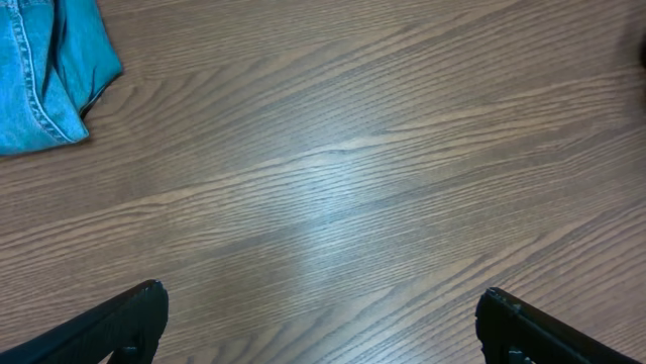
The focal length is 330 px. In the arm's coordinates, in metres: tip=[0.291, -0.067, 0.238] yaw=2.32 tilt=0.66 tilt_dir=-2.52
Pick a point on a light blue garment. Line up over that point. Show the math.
Light blue garment: at (59, 61)
Spot straight below the gripper: (298, 261)
Offset right in the picture ~ -0.248 m
Offset up in the picture ~ 0.195 m
Picture right, in the arm's axes = (cos(yaw), sin(yaw)) = (cos(2.32), sin(2.32)) = (-0.681, 0.732)
Picture up, in the arm's axes = (-sin(yaw), cos(yaw)) = (-0.732, -0.681)
Move = offset right * picture right + offset up * picture up = -0.248 * (-0.681, 0.732) + 0.195 * (-0.732, -0.681) = (0.026, -0.314) m
New position = tip + move = (0.291, -0.067) + (0.026, -0.314) = (0.317, -0.381) m
Length of the move = sqrt(0.026**2 + (-0.314)**2) = 0.315 m
Already lined up (within 0.02 m)? 0.315 >= 0.02, so no
